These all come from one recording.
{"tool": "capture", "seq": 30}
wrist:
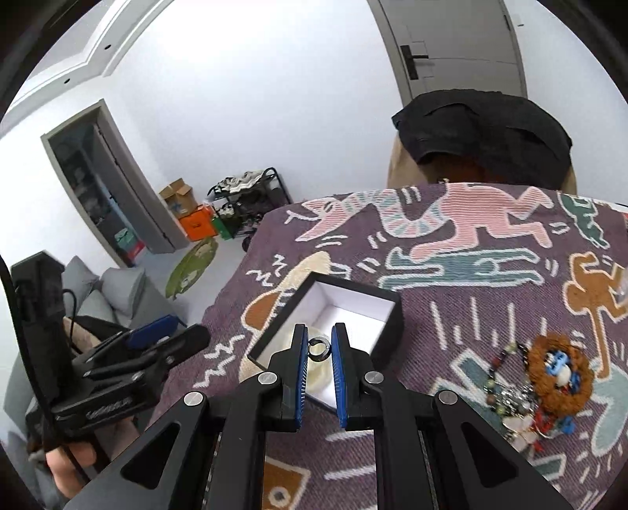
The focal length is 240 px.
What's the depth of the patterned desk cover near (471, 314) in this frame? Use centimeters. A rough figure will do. roughly 22 cm
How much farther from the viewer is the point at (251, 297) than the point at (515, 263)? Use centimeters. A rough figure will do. roughly 12 cm
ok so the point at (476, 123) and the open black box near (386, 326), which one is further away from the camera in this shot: the point at (476, 123)
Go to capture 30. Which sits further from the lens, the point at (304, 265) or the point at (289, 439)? the point at (304, 265)
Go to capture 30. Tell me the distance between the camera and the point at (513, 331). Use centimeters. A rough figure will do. roughly 19 cm
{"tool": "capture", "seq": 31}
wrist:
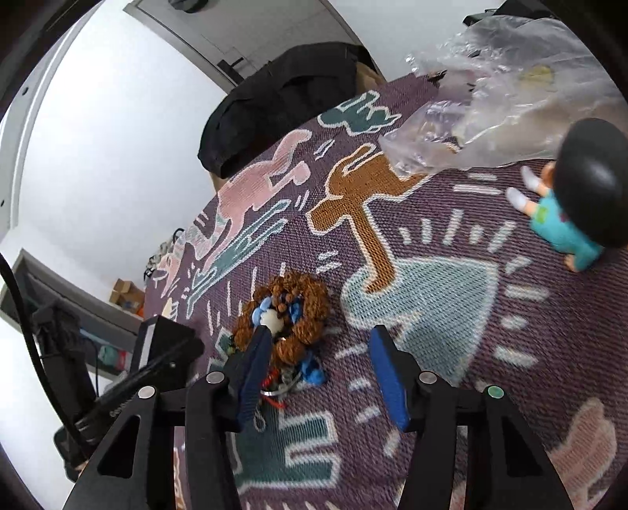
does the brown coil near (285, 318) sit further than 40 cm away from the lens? no
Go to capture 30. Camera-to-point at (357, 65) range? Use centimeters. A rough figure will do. roughly 106 cm
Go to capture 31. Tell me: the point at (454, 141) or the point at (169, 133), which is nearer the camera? the point at (454, 141)
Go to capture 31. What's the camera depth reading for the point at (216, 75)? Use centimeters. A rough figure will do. roughly 102 cm
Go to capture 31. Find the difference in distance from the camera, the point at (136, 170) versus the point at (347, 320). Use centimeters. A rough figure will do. roughly 112 cm
